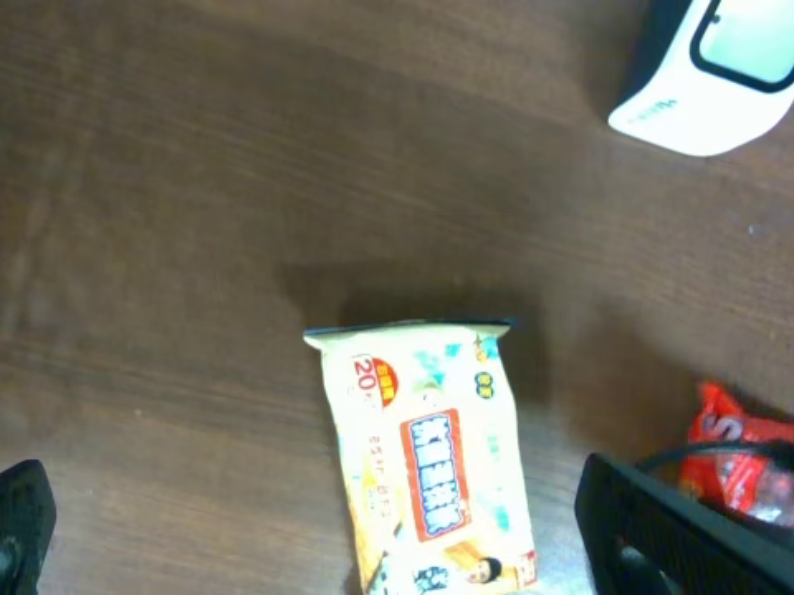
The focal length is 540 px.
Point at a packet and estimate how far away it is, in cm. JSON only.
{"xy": [419, 390], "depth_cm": 34.2}
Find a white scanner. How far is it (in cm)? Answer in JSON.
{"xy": [727, 50], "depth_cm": 32.4}
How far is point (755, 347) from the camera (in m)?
0.41
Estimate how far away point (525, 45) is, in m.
0.39
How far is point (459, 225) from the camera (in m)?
0.38
